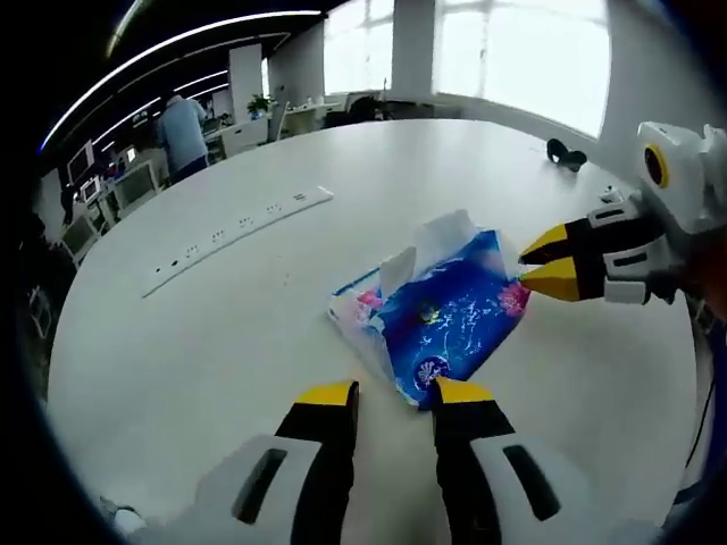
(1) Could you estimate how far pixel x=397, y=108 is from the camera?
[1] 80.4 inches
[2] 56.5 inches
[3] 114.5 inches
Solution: [1] 80.4 inches
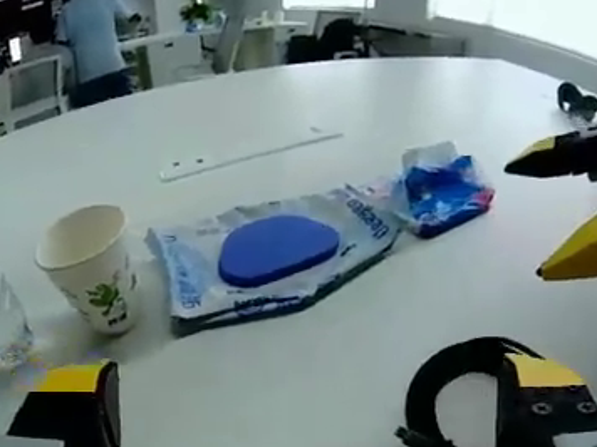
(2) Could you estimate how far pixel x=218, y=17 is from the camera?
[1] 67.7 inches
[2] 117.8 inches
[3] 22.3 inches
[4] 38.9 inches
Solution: [2] 117.8 inches
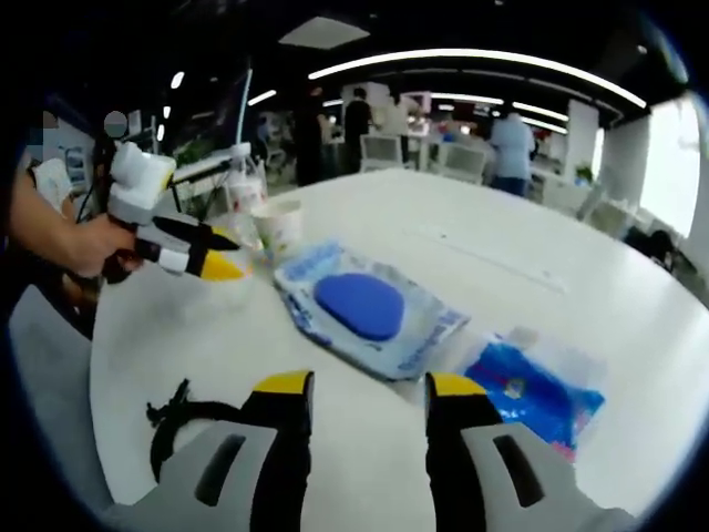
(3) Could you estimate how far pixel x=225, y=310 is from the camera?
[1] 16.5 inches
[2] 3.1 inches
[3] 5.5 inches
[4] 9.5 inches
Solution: [4] 9.5 inches
